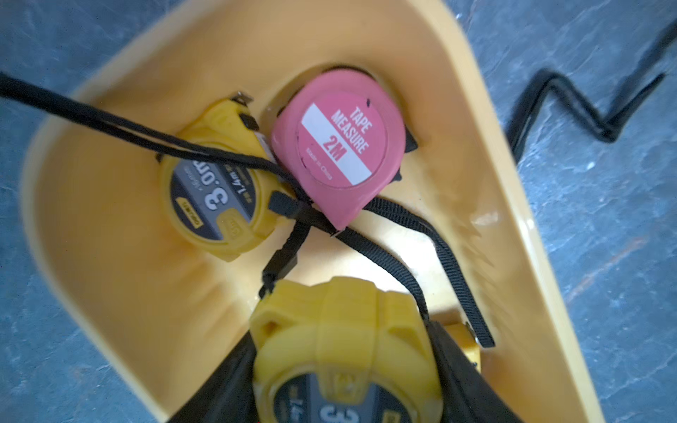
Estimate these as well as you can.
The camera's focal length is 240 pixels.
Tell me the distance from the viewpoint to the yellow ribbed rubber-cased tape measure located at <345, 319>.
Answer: ~0.065 meters
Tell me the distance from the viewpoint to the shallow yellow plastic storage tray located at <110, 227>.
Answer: ~0.100 meters
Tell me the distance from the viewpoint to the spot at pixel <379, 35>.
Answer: ~0.083 meters
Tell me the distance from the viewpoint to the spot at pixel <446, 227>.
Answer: ~0.135 meters
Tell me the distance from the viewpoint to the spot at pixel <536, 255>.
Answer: ~0.076 meters
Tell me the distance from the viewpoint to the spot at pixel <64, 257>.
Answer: ~0.087 meters
